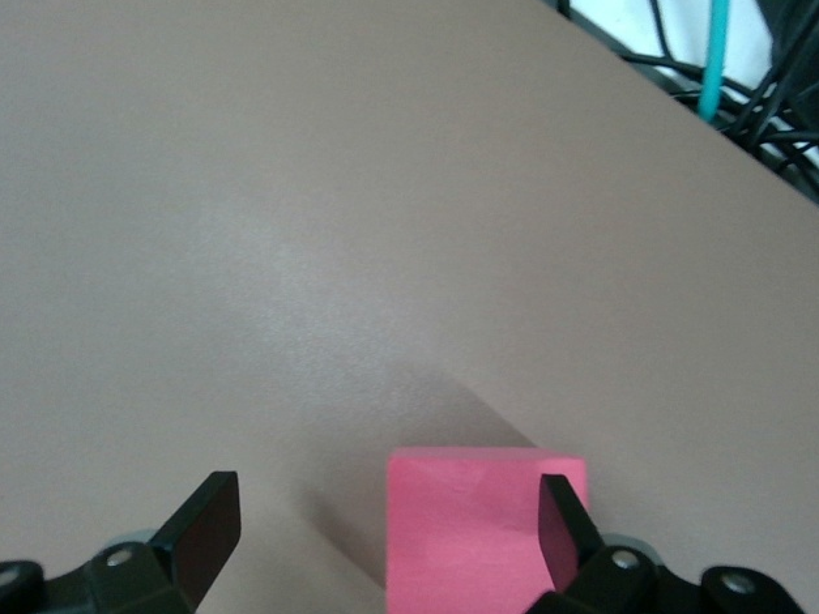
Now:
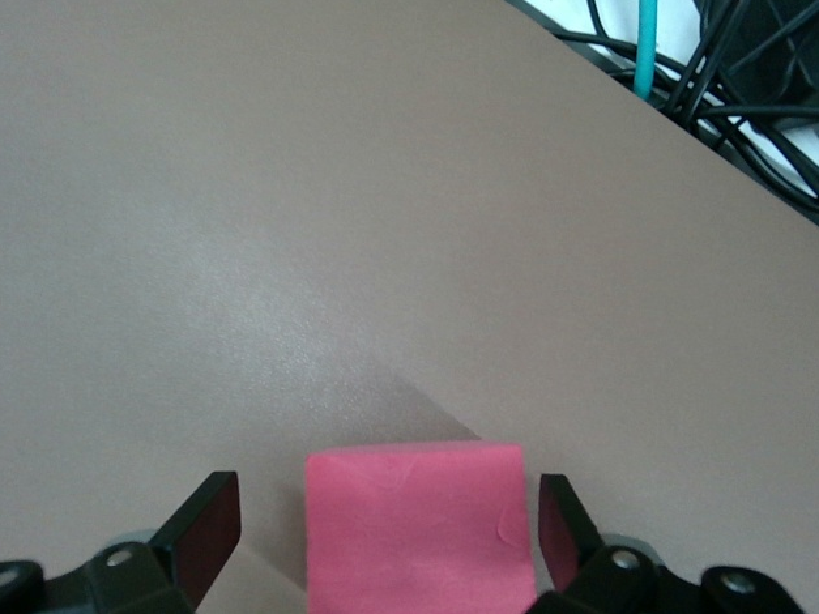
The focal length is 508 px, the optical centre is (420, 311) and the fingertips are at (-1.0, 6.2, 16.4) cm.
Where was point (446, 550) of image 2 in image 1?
[512, 550]
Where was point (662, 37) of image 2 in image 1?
[731, 60]
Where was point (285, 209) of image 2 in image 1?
[359, 222]
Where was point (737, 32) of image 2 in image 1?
[809, 59]
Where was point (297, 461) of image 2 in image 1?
[365, 458]
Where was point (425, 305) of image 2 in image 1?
[487, 317]
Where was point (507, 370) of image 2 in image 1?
[563, 382]
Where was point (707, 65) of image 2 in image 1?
[776, 91]
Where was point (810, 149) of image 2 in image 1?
out of view
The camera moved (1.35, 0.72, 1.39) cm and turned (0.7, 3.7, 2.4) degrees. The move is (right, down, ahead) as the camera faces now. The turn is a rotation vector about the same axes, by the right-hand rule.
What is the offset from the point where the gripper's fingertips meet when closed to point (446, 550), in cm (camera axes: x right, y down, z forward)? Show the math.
Same point in image 1: (512, 550)
Lens distortion: small
Without the rotation = (512, 550) rotated by (-0.7, -3.7, -2.4) degrees = (489, 552)
Shift in x = 489 - 446 = 43 px
Pixels from centre = 489 - 420 = 69 px
Depth = (focal length * move right - pixels from centre * move ahead) / shift = (508 * 1.35 - 69 * 1.39) / 43 = (685.8 - 95.91) / 43 = 589.89 / 43 = 13.7 cm
Right of the camera = (x - centre x) * depth / focal length = (446 - 420) * 13.7 / 508 = 0.7 cm
Down from the camera = (y - centre y) * depth / focal length = (550 - 311) * 13.7 / 508 = 6.4 cm
From the fingertips = (right, down, depth) - fingertips = (0.7, 6.4, 13.7) - (-1.0, 6.2, 16.4) = (1.7, 0.2, -2.7) cm
Would the fingertips close on that exact spot? maybe
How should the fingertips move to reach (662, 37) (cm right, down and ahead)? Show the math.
Same point in image 1: (731, 60)
Lens distortion: small
Without the rotation = (731, 60) rotated by (-0.7, -3.7, -2.4) degrees = (676, 65)
Shift in y = 65 - 37 = 28 px
Pixels from centre = 65 - 311 = -246 px
Depth = (focal length * move down - pixels from centre * move ahead) / shift = (508 * 0.72 - (-246) * 1.39) / 28 = (365.76 - (-341.94)) / 28 = 707.7 / 28 = 25.3 cm
Right of the camera: about 12.2 cm
Down from the camera: about -13.8 cm
From the fingertips = (right, down, depth) - fingertips = (12.2, -13.8, 25.3) - (-1.0, 6.2, 16.4) = (13.2, -20.0, 8.9) cm
Would the fingertips close on that exact spot? no
